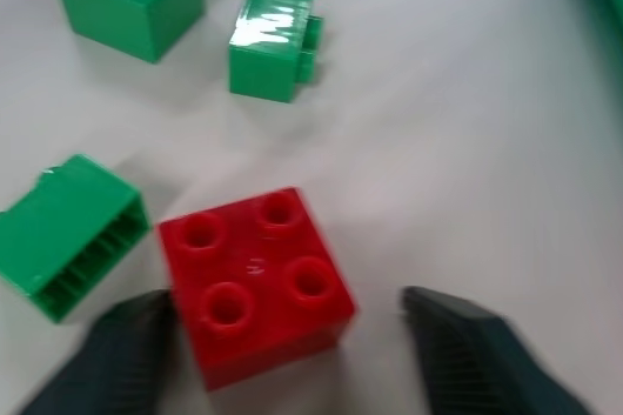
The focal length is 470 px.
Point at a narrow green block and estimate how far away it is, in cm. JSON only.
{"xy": [139, 20], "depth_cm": 13.0}
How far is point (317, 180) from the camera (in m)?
0.125
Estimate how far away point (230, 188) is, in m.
0.123
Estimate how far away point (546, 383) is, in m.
0.067
